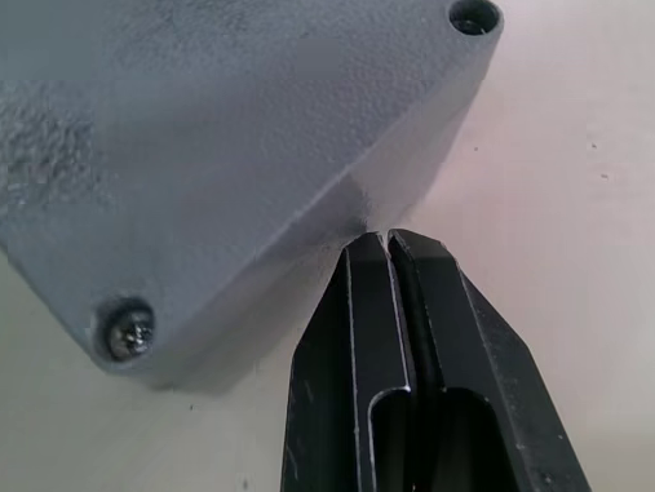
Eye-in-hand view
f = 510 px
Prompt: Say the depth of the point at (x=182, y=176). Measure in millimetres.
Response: 68

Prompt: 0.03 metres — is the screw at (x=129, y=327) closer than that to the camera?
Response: No.

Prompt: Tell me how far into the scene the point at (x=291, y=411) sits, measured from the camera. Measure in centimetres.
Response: 6.3

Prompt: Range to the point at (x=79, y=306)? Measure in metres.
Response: 0.064

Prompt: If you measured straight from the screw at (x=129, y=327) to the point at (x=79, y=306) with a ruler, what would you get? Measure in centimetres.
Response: 0.7

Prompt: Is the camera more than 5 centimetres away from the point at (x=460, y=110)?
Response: Yes.

